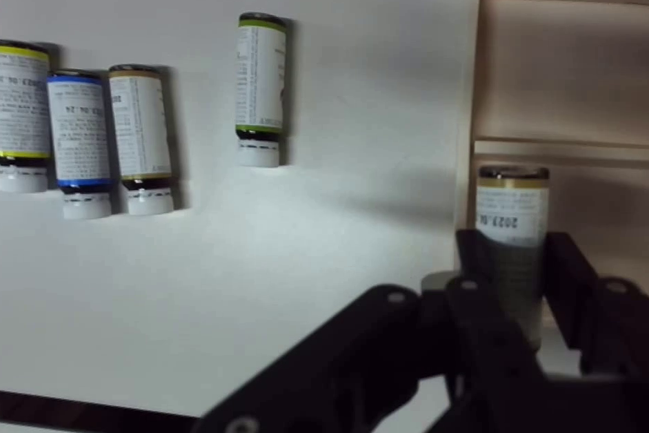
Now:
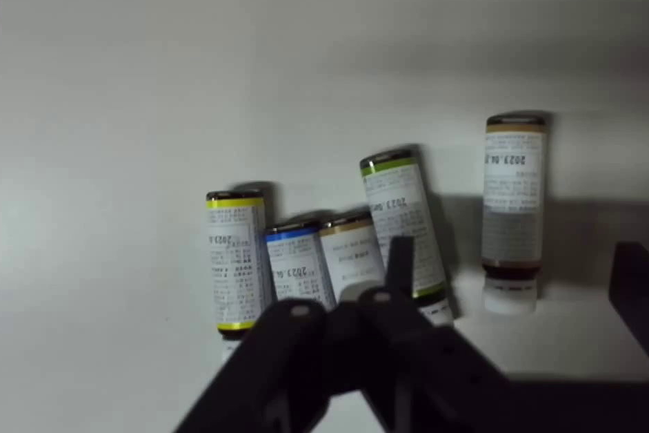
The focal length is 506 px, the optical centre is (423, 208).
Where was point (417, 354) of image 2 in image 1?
on the gripper
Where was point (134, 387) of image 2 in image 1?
out of view
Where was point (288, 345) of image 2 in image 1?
on the gripper
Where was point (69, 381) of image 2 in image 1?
out of view
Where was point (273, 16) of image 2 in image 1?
out of view
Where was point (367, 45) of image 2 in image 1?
out of view
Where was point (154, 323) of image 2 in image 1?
out of view
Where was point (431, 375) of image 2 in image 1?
on the gripper
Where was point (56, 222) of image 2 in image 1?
out of view
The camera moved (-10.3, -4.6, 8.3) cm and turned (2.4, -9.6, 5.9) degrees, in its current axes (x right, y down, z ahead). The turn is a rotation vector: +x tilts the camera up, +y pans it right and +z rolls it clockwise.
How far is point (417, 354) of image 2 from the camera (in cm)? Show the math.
Match in image 1: it moves with the camera, so can't triangulate
Depth by eye ≈ 9.3 cm
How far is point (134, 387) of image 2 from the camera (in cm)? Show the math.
Match in image 1: out of view, so can't triangulate
Depth by eye ≈ 25.2 cm
